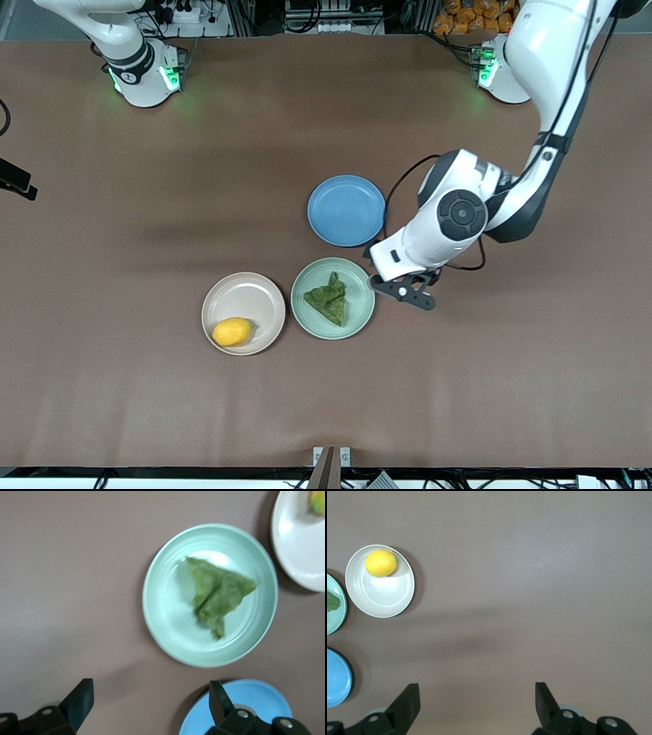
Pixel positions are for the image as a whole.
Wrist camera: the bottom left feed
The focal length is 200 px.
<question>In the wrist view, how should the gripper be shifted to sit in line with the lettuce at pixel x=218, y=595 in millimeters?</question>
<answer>That's 85 millimeters right and 80 millimeters up.</answer>
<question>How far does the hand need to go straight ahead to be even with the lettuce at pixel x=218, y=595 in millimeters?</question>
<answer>114 millimeters along the approach axis.</answer>
